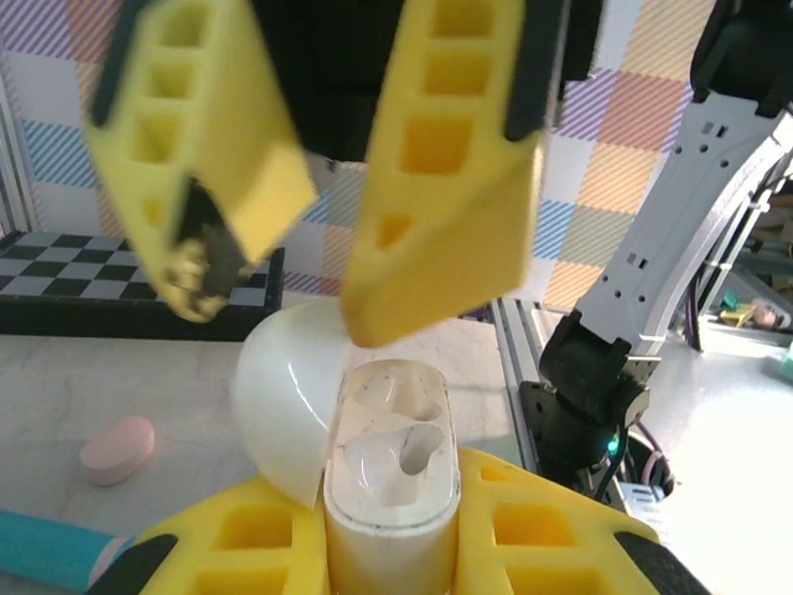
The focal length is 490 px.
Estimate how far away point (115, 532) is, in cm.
35.5
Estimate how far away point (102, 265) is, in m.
0.598
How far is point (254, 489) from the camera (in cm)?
7.2
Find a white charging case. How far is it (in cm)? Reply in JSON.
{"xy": [387, 496], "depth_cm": 6.4}
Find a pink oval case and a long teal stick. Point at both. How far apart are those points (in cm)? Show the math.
Pink oval case: at (118, 449), depth: about 39.0 cm
Long teal stick: at (50, 552), depth: about 30.6 cm
Difference across the image: about 3.9 cm
Depth difference = 39.0 - 30.6 = 8.4 cm
Distance = sqrt(difference across the image^2 + depth difference^2) = sqrt(3.9^2 + 8.4^2) = 9.3 cm
